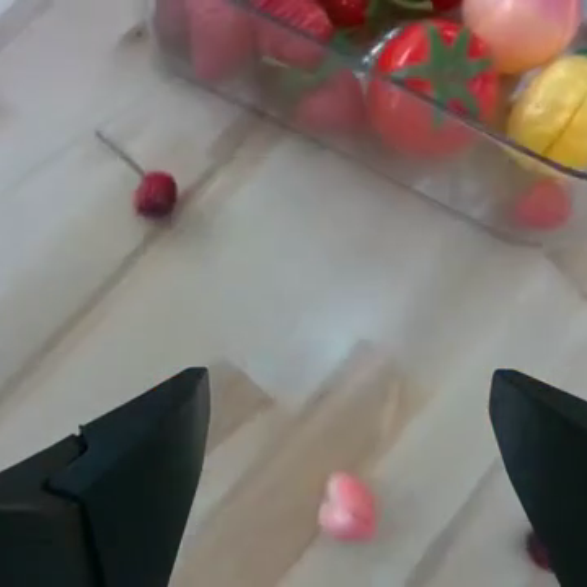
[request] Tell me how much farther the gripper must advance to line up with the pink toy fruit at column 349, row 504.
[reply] roughly 8.2 cm
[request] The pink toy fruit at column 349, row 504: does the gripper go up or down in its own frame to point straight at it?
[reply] down
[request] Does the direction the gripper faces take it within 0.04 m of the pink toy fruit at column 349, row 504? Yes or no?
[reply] no
